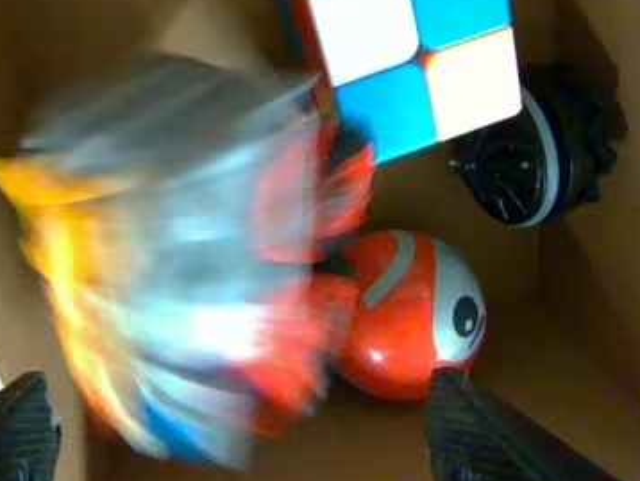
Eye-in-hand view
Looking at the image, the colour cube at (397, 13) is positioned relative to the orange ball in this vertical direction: up.
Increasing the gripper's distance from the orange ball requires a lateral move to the left.
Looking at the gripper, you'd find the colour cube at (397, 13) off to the right in this shot.
